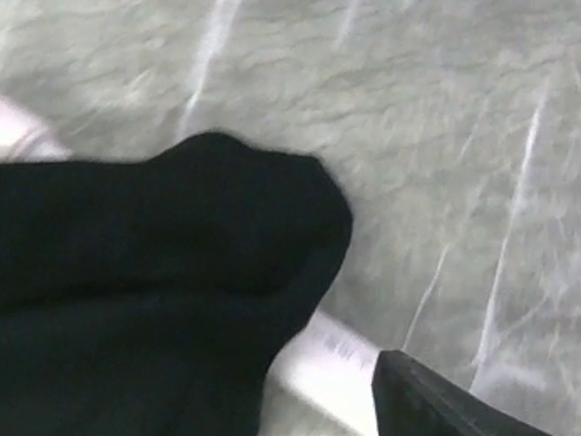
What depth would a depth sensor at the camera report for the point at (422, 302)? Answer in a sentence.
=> I'd estimate 24.4cm.
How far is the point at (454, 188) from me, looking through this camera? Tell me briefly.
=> About 24.9cm from the camera.
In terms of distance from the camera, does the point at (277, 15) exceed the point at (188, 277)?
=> yep
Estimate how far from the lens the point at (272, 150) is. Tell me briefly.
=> Estimated at 25.0cm.
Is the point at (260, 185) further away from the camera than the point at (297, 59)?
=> nope
